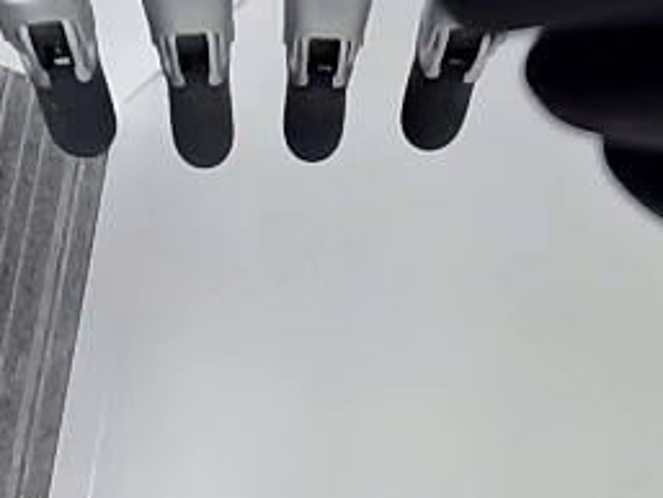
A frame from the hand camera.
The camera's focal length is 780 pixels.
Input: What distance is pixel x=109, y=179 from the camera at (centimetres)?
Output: 67.5 cm
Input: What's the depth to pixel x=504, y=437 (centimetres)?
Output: 26.6 cm
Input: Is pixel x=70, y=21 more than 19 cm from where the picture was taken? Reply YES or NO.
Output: NO
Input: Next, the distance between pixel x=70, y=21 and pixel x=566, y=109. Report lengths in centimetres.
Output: 8.6 cm
